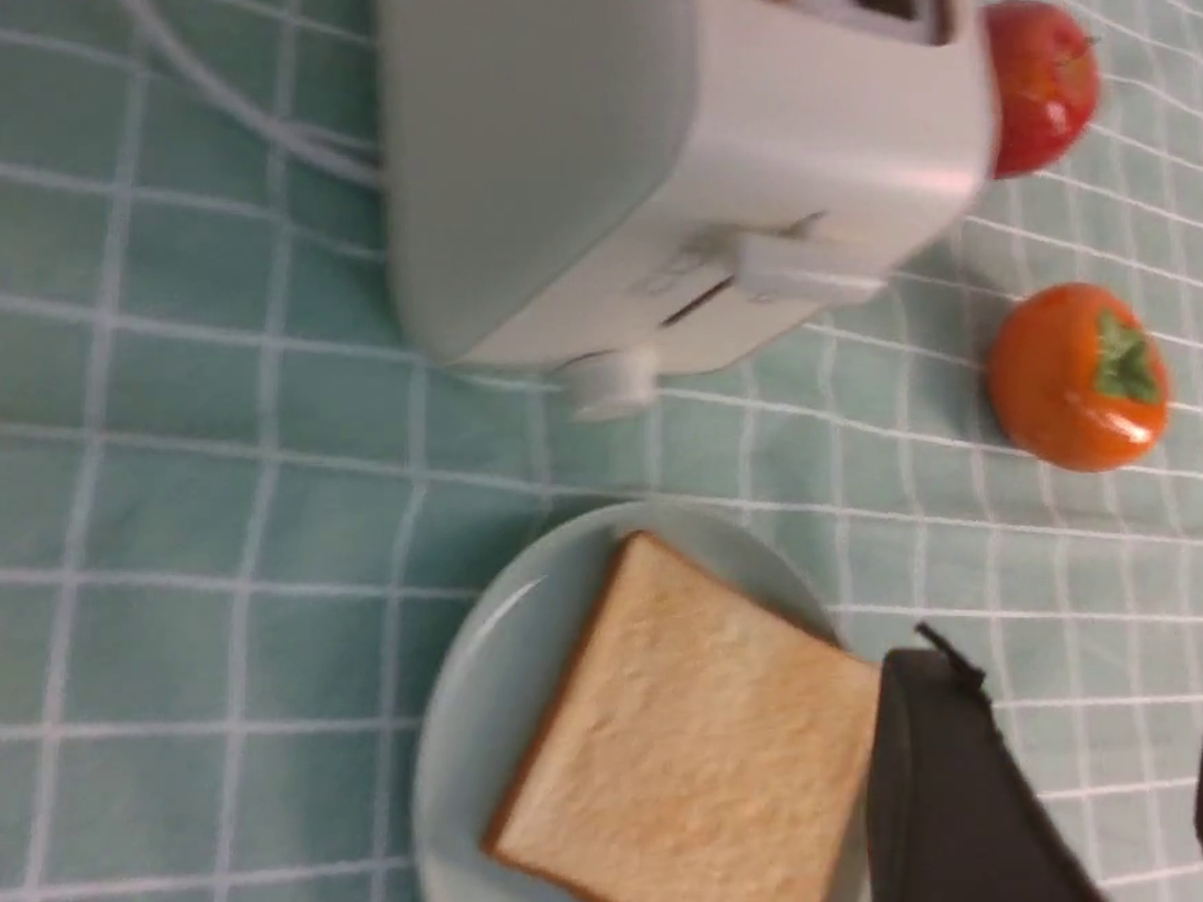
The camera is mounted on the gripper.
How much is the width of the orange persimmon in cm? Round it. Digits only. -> 7
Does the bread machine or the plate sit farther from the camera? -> plate
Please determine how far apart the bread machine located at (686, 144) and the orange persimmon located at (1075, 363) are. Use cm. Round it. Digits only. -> 30
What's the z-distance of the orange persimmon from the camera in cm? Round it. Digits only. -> 53
